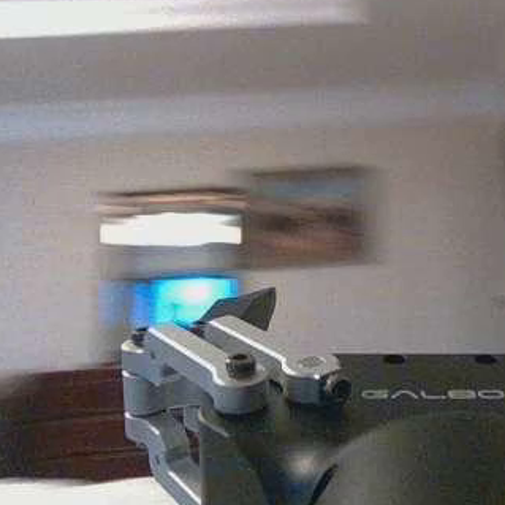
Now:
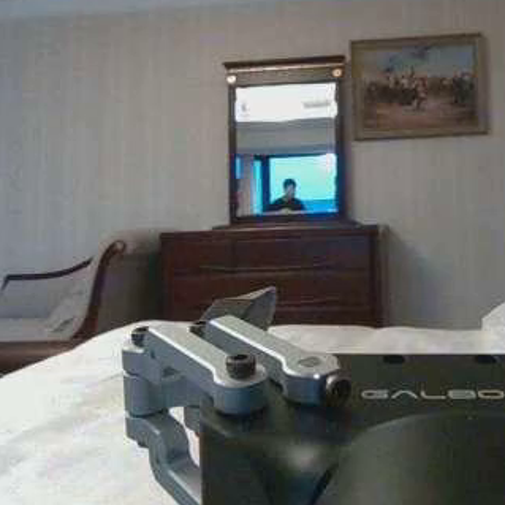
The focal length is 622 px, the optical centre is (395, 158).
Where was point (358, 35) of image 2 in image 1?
[245, 168]
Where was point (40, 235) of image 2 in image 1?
out of view
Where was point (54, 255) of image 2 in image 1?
out of view
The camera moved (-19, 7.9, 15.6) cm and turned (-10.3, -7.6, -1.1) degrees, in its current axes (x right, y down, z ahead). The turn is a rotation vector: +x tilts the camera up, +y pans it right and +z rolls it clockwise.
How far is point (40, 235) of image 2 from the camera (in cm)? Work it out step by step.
Same point in image 1: out of view, so can't triangulate
Estimated depth ≈ 365.0 cm
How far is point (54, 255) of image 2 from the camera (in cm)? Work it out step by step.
Same point in image 1: out of view, so can't triangulate
Estimated depth ≈ 363.2 cm
